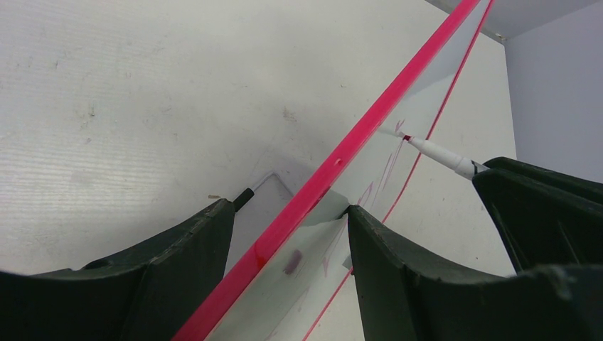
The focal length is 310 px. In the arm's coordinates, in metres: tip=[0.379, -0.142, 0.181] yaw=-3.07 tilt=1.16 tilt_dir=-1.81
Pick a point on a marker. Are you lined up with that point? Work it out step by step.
Marker: at (441, 152)
Going straight down, the gripper lands at: (289, 209)
Offset right in the picture ≈ 0.077 m
Offset up in the picture ≈ 0.033 m
Picture right, in the arm's axes = (cos(yaw), sin(yaw)) = (cos(-3.07), sin(-3.07)) = (-0.997, -0.072)
Picture up, in the arm's axes = (-sin(yaw), cos(yaw)) = (0.072, -0.997)
Move = offset right × picture right + offset up × picture up = 0.077 × (-0.997, -0.072) + 0.033 × (0.072, -0.997) = (-0.074, -0.038) m
New position = tip + move = (0.379, -0.142) + (-0.074, -0.038) = (0.305, -0.180) m
Distance to move = √((-0.074)² + (-0.038)²) = 0.083 m
Lined up (within 0.02 m)? 0.083 ≥ 0.02, so no
